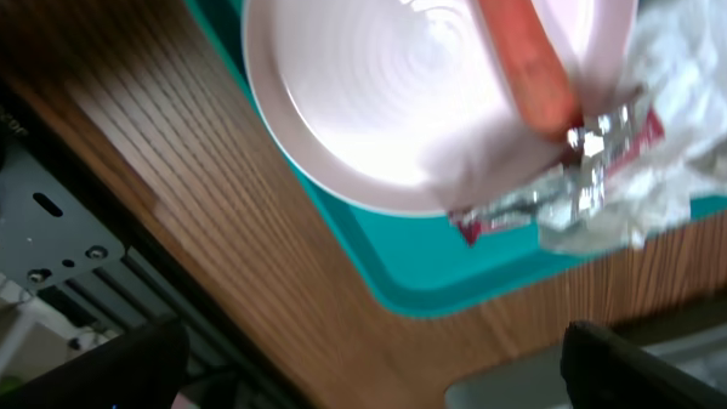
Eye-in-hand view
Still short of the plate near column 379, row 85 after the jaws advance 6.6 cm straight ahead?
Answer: yes
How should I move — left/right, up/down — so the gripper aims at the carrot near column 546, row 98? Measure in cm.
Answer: right: 8.4 and up: 3.1
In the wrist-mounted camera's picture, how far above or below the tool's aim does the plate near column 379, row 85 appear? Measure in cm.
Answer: up: 3.3
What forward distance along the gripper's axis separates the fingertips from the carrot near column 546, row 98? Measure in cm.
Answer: 12.3
